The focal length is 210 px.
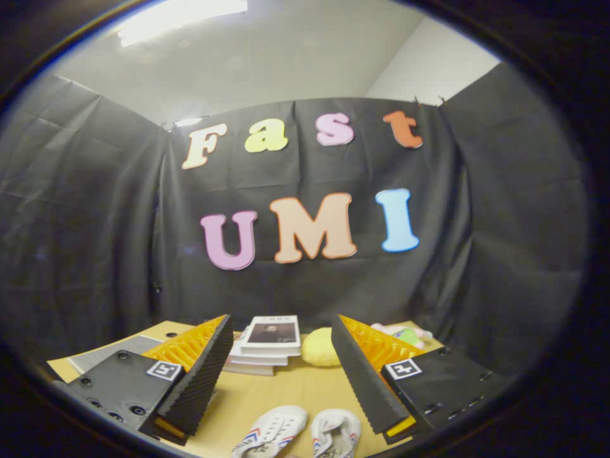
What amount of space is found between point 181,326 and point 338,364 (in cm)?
70.6

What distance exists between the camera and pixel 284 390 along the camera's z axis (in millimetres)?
376

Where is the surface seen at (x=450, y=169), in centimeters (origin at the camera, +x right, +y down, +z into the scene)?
(78.4, -36.9, 87.1)

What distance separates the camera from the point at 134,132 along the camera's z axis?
882 millimetres

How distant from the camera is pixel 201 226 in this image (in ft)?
3.38

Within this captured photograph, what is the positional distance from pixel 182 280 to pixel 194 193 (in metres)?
0.57

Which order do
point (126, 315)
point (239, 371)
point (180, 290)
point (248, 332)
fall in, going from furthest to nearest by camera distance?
point (180, 290) → point (126, 315) → point (248, 332) → point (239, 371)

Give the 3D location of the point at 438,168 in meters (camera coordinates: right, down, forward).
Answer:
(0.711, -0.373, 0.901)

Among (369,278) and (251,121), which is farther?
(251,121)

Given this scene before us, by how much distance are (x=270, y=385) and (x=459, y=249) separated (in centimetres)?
101.9

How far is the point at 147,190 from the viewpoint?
3.257ft

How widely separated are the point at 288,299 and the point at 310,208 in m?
0.50

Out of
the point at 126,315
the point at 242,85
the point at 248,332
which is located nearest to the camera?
the point at 248,332

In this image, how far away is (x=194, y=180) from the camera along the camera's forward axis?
1.08 m

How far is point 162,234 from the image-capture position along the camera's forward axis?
3.221ft

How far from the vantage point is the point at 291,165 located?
1017mm

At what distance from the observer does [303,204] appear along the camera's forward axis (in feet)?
3.22

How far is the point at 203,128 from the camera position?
114.6cm

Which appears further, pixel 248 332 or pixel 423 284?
pixel 423 284

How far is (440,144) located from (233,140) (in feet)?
3.94

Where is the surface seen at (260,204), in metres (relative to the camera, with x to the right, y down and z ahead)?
(-0.219, -0.140, 1.004)

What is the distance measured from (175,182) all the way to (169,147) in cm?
36.5

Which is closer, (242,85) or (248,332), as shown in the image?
(248,332)
